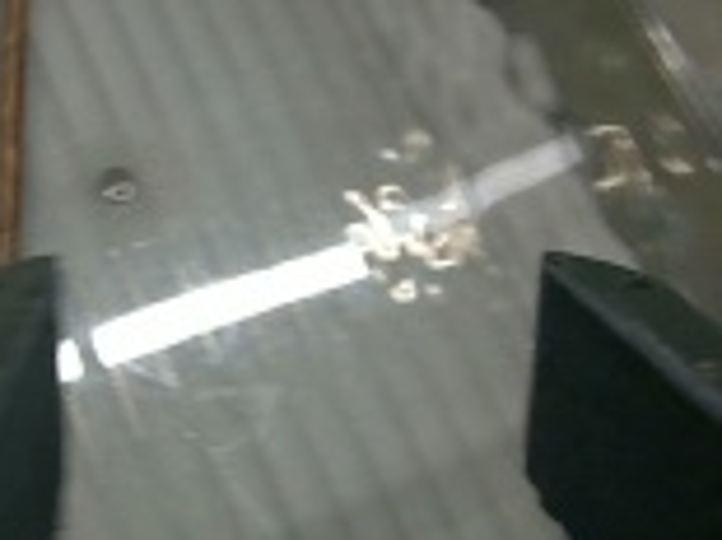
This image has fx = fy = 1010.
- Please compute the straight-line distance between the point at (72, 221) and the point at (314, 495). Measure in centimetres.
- 7.5 centimetres
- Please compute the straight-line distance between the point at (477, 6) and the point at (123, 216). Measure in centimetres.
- 8.4 centimetres
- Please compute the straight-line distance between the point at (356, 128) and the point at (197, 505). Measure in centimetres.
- 9.2 centimetres
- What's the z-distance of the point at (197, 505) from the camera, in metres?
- 0.196 metres
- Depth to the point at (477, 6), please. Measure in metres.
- 0.205 metres
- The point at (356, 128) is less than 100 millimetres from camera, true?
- No
